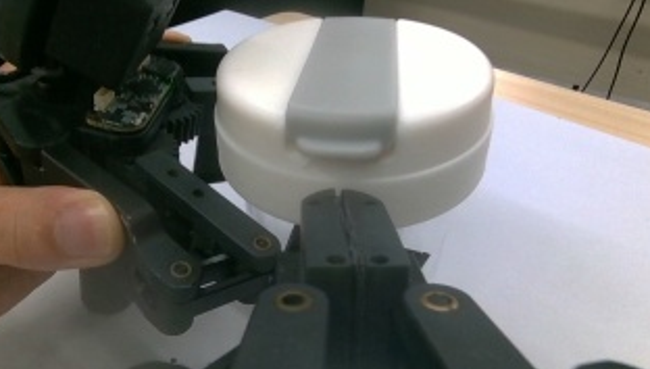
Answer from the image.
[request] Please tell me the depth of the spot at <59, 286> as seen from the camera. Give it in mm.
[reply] I'd say 210 millimeters.
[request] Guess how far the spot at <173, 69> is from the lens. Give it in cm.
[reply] Looks like 15 centimeters.
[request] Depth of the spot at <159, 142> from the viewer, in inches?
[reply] The camera is 5 inches from the spot at <159, 142>.
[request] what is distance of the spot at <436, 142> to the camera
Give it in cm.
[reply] I'd say 9 centimeters.
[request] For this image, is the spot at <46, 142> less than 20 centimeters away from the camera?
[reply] yes
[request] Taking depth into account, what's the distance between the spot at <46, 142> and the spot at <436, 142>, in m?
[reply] Close to 0.10 meters.
